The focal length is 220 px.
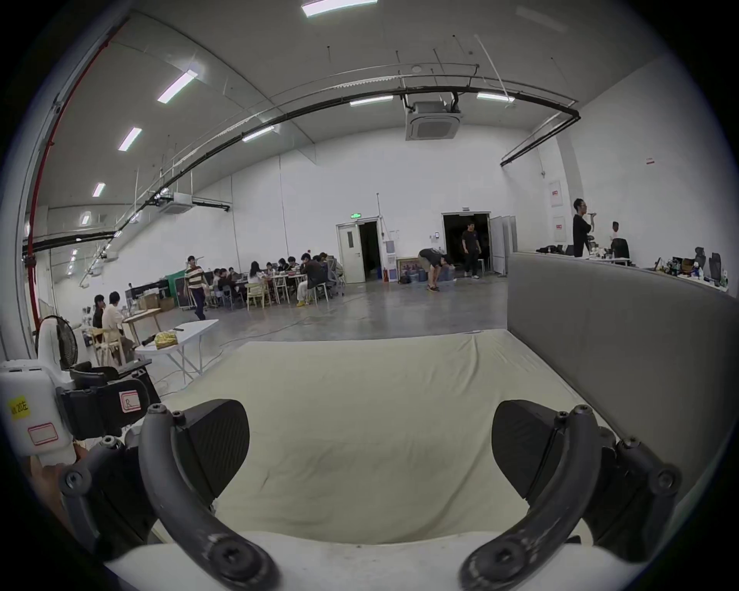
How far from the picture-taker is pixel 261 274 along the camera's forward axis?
16.866 ft

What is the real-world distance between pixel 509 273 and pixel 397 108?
251.99 inches

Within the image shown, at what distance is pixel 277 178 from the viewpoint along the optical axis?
271.22 inches

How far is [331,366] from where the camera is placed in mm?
1159

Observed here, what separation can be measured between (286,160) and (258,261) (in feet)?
13.077

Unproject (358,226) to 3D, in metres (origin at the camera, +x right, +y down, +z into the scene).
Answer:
(-0.372, -2.283, 7.015)

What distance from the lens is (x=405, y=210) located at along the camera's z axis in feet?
21.614

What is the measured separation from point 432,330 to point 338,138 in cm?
715.2

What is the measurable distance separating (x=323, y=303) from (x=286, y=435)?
14.858ft

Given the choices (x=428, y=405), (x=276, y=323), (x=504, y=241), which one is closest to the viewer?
(x=428, y=405)

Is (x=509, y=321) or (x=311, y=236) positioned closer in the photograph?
(x=509, y=321)

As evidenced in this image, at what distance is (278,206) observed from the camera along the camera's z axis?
23.364 ft

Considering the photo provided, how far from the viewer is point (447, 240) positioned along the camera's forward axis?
6.773 m

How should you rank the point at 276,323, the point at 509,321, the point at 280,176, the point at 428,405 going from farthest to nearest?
the point at 280,176, the point at 276,323, the point at 509,321, the point at 428,405

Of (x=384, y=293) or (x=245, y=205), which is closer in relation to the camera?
(x=384, y=293)

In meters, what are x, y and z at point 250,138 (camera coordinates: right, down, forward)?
(-3.652, -4.835, 4.943)

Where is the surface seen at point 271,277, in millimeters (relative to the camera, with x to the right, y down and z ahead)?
(-2558, -475, 5372)

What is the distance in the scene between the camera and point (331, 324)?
11.488 ft

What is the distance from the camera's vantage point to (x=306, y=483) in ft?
1.476

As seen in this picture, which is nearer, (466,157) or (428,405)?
(428,405)

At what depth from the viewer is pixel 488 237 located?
21.389ft

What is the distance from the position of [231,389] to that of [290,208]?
7413mm

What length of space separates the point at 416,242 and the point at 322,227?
316.4 cm
